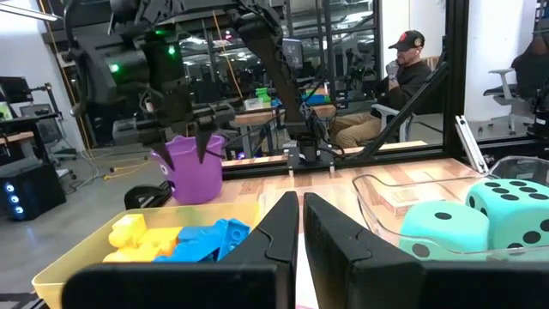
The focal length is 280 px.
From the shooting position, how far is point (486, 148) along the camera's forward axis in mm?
711

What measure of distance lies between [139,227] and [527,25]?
4623mm

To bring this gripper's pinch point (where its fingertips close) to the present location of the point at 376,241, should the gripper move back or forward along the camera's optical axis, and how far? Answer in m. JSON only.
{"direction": "back", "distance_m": 0.043}

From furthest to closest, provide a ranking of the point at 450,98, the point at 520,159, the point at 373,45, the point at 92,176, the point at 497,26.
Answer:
the point at 373,45
the point at 92,176
the point at 497,26
the point at 450,98
the point at 520,159

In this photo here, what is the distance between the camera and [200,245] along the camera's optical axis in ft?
1.18

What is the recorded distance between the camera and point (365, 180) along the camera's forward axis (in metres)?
0.65

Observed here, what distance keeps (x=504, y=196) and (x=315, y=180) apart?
40.0cm

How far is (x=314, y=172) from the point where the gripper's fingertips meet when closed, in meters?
0.65

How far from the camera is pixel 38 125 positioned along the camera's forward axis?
3.55 meters

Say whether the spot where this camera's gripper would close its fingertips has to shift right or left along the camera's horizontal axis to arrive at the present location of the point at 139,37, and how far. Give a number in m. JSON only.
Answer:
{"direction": "left", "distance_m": 0.182}

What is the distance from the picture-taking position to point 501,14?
328.1cm

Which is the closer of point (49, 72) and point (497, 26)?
point (497, 26)

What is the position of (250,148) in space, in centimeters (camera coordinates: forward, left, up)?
(214.9, 19.5, 6.4)

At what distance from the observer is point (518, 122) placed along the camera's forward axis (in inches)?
137.71

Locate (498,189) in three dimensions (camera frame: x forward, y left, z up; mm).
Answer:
(353, -286, -41)

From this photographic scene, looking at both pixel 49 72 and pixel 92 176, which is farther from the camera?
pixel 49 72

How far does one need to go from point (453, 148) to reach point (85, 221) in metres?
3.15

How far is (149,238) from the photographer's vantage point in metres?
0.45

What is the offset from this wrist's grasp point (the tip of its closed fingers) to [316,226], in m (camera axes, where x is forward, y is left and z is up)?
(-0.028, -0.002, -0.001)

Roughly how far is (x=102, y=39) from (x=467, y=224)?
464 millimetres

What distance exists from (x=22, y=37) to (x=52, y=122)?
5.066 ft

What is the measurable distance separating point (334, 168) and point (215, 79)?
13.920ft

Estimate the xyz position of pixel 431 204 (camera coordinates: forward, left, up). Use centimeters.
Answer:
(34.3, -19.2, -5.9)

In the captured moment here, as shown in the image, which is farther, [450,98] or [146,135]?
[450,98]

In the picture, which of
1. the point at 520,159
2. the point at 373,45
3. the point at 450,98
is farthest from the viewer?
the point at 373,45

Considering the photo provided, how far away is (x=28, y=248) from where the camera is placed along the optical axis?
2352mm

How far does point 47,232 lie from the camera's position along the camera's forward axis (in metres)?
2.60
